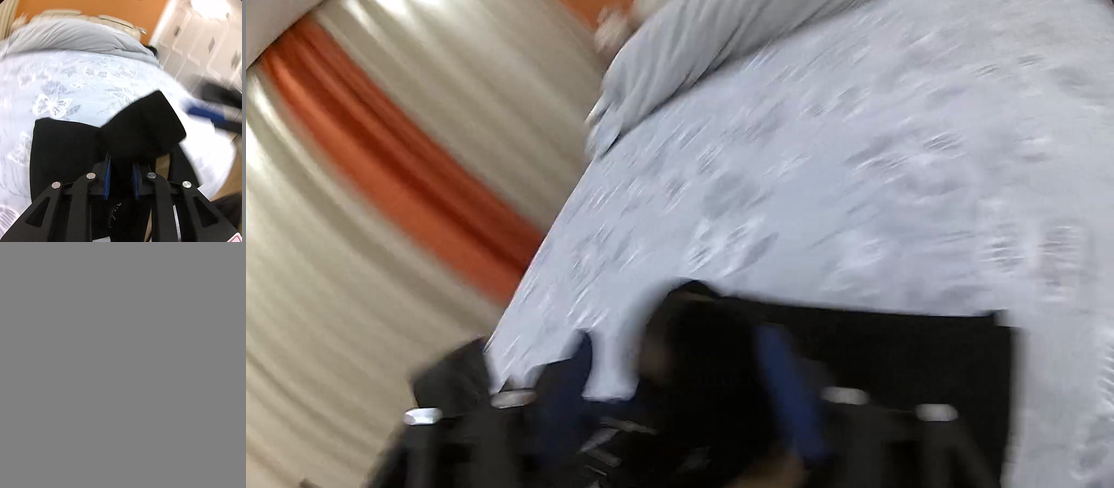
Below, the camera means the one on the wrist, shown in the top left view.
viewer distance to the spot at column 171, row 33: 61.2 inches.
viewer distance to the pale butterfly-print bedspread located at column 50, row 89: 12.5 inches.
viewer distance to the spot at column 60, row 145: 6.0 inches.
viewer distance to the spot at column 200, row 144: 14.7 inches.
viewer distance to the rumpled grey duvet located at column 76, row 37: 25.2 inches.
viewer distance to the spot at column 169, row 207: 1.8 inches.
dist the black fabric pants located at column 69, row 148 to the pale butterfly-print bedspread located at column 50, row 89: 10.6 inches.
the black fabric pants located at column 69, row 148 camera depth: 6.0 inches.
